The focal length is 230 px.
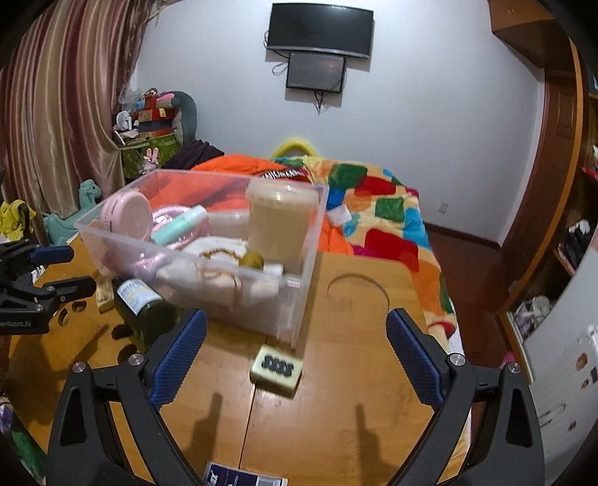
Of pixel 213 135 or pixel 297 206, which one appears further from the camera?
pixel 213 135

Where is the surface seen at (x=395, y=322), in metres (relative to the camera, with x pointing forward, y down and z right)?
(0.095, 0.034, 0.047)

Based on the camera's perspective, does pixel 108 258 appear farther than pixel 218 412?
Yes

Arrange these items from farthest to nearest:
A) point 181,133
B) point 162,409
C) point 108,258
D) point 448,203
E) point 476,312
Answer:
1. point 448,203
2. point 181,133
3. point 476,312
4. point 108,258
5. point 162,409

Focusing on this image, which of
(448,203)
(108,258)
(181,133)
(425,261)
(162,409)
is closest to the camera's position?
(162,409)

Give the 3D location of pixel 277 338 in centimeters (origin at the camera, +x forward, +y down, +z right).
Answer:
(18.4, 7.5, -1.4)

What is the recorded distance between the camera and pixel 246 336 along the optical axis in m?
0.18

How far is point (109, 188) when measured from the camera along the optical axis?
4.614ft

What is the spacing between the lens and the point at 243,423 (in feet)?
0.40

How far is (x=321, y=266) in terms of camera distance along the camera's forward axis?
0.882 feet

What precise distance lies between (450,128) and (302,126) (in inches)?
46.30

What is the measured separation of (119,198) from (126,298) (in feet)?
0.31

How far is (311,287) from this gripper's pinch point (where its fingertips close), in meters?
0.11

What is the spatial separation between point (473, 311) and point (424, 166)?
3.771 feet

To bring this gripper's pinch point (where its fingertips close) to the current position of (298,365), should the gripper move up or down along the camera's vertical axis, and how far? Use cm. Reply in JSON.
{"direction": "down", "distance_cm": 4.8}

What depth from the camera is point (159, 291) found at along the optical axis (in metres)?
0.19

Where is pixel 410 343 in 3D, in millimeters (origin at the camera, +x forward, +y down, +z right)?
(78, 38, 47)

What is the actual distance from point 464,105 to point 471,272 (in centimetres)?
131.7

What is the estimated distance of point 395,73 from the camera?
1186 mm

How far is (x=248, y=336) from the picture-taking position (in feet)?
0.60

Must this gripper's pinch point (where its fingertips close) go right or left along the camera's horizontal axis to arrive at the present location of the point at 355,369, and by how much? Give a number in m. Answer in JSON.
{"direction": "right", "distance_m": 0.049}

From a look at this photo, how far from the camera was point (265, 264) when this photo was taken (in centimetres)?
20.5

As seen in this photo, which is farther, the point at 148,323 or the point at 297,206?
the point at 297,206

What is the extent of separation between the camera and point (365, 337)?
0.20 meters

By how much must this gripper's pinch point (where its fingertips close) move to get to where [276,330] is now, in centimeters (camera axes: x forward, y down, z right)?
(4.7, 2.9, -1.6)

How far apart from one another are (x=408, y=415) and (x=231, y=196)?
0.30 meters

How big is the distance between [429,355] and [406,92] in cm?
183.5
